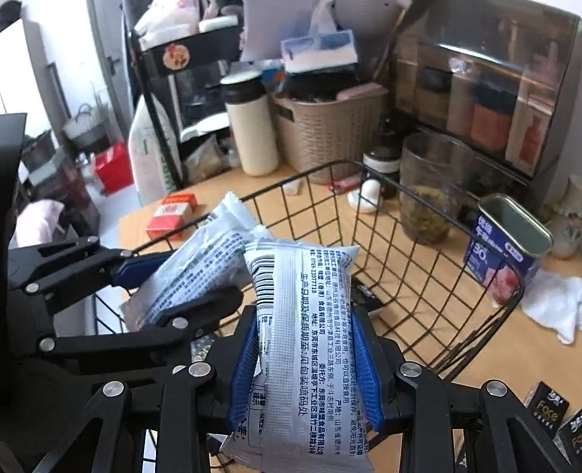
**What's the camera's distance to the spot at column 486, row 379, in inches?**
8.1 inches

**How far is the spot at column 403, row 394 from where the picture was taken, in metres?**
0.068 metres

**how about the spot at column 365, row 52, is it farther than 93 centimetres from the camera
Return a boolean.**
false

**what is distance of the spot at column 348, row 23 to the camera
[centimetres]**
33.6 centimetres

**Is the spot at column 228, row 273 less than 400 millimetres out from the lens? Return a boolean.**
true

